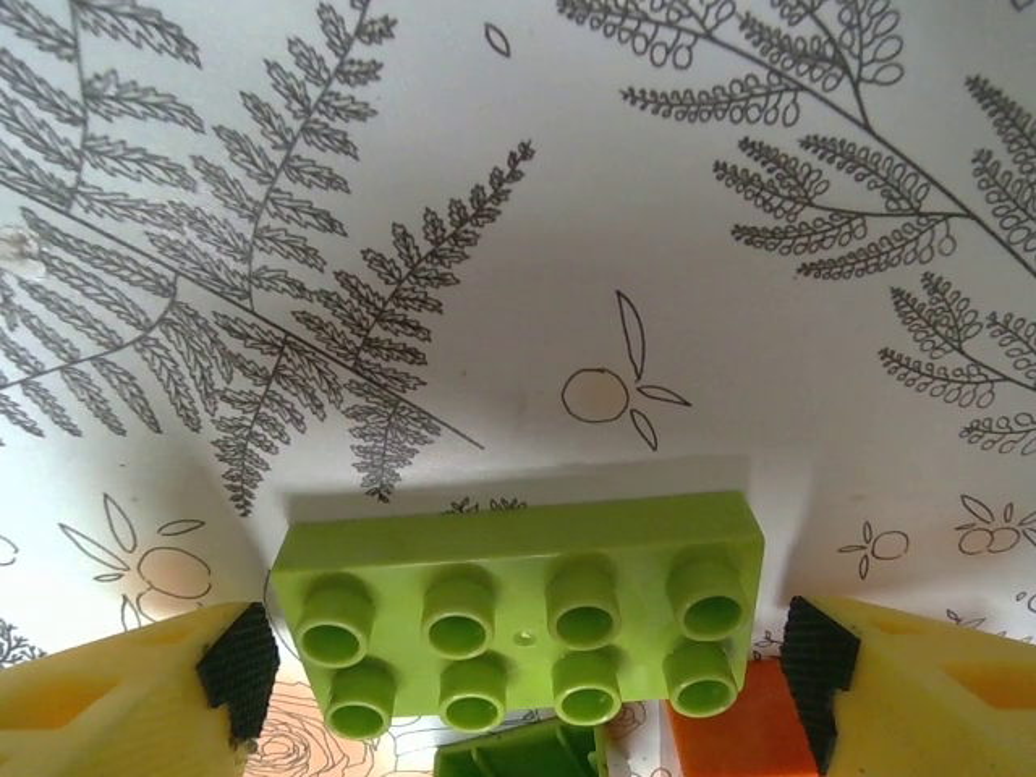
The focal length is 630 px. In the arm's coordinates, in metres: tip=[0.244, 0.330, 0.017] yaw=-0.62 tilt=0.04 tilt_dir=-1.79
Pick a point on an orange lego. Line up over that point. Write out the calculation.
Orange lego: pixel (737, 737)
Where the gripper would land: (530, 628)
Gap right in the image ~ 0.030 m
Gap up in the image ~ -0.015 m
Image right, in the arm's axes = (cos(yaw), sin(yaw)) = (cos(-0.62), sin(-0.62)) = (0.814, -0.581)
Image up, in the arm's axes = (-sin(yaw), cos(yaw)) = (0.581, 0.814)
Move = gap right * image right + gap up * image up = 0.030 * (0.814, -0.581) + (-0.015) * (0.581, 0.814) = (0.016, -0.030) m
New position = tip + move = (0.244, 0.330) + (0.016, -0.030) = (0.260, 0.300) m
Distance to move = sqrt(0.016**2 + (-0.030)**2) = 0.034 m
Lined up before the move (within 0.02 m)? 0.034 >= 0.02, so no
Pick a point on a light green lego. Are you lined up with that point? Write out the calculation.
Light green lego: pixel (518, 622)
Where the gripper would land: (530, 628)
Gap right in the image ~ -0.002 m
Gap up in the image ~ 0.007 m
Image right, in the arm's axes = (cos(yaw), sin(yaw)) = (cos(-0.62), sin(-0.62)) = (0.814, -0.581)
Image up, in the arm's axes = (-sin(yaw), cos(yaw)) = (0.581, 0.814)
Move = gap right * image right + gap up * image up = -0.002 * (0.814, -0.581) + 0.007 * (0.581, 0.814) = (0.002, 0.007) m
New position = tip + move = (0.244, 0.330) + (0.002, 0.007) = (0.246, 0.337) m
Distance to move = sqrt(0.002**2 + 0.007**2) = 0.007 m
Lined up (within 0.02 m)? 0.007 < 0.02, so yes
